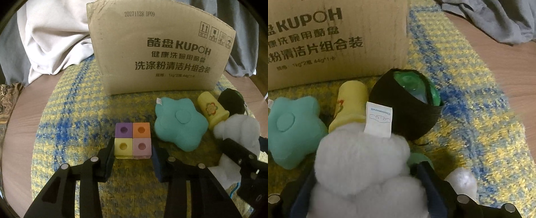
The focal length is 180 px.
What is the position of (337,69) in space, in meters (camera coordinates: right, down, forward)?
(-0.073, -0.045, 0.186)

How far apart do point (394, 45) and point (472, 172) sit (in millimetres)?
145

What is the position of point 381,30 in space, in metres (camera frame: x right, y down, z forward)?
(-0.017, -0.075, 0.157)

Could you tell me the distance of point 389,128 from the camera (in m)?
0.106

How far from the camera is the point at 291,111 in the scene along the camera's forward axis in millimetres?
143

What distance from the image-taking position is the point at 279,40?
0.436 feet

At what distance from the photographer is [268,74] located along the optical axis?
16.2 centimetres

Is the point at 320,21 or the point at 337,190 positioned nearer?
the point at 337,190

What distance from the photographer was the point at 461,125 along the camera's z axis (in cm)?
17.6

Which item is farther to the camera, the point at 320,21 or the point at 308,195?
the point at 320,21

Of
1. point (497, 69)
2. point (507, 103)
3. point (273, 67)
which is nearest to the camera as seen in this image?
point (273, 67)

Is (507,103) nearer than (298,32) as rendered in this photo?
No

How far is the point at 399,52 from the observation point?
0.184 metres

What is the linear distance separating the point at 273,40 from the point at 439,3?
41.1cm

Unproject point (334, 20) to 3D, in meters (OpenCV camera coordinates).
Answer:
(-0.057, -0.082, 0.136)

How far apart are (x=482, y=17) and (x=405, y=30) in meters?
0.281

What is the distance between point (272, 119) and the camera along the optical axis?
0.448 feet

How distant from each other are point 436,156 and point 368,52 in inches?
4.85

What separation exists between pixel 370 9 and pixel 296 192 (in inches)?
5.87

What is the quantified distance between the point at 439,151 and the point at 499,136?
0.076 meters

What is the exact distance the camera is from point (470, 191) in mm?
95

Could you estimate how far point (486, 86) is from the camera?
21.5 cm

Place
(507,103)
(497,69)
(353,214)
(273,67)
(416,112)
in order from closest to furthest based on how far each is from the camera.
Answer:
(353,214) → (416,112) → (273,67) → (507,103) → (497,69)
